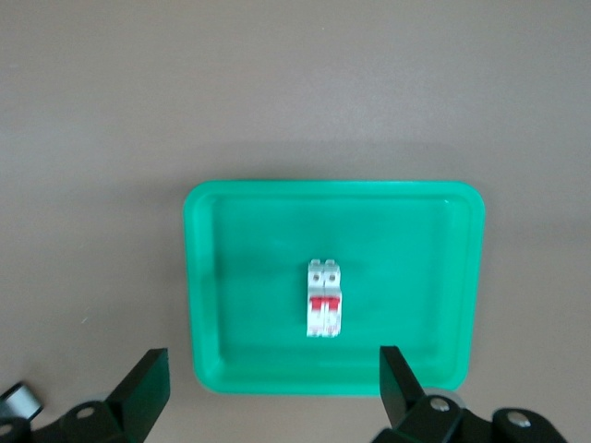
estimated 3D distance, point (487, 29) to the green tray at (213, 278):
414 millimeters
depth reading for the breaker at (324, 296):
373 millimeters
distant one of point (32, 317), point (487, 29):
point (32, 317)
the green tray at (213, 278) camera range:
437 millimeters
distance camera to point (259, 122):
402 millimeters
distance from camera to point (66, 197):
425 millimeters
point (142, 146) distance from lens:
411 millimeters
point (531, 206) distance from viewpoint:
413 millimeters
